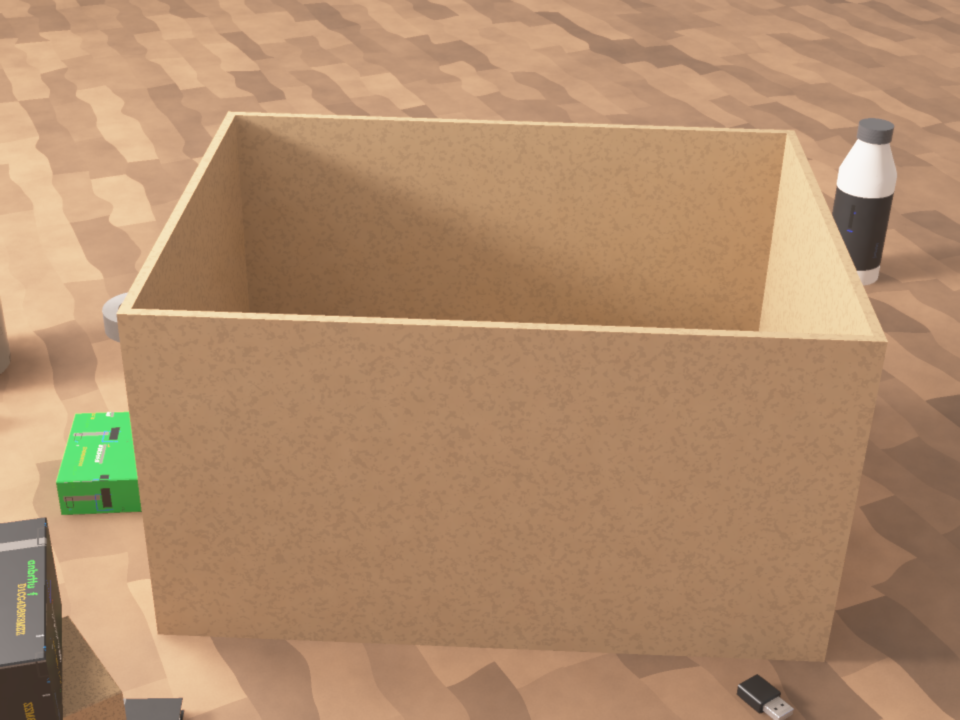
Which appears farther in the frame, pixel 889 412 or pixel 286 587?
pixel 889 412

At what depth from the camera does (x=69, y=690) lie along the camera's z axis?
0.637m

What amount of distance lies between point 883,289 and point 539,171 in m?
0.418

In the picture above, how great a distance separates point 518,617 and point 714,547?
0.123 meters

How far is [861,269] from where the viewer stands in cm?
123.6

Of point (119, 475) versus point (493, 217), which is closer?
point (119, 475)

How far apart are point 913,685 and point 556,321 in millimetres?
380

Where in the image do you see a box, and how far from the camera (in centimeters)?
(99,466), 92.8 centimeters

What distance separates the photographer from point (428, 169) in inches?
38.75

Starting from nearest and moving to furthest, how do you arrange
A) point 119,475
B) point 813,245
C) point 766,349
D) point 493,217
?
point 766,349, point 813,245, point 119,475, point 493,217

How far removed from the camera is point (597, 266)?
101.9cm

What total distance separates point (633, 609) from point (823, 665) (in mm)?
120

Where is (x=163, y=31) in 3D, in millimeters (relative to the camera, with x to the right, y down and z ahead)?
(-426, -442, 1848)

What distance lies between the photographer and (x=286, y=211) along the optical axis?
1005 millimetres

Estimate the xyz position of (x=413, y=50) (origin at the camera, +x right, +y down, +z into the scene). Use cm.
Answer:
(-8.7, -40.6, 180.0)

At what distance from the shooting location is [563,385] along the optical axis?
0.728 m

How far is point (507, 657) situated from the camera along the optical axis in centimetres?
81.7

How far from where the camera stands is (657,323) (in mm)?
1041
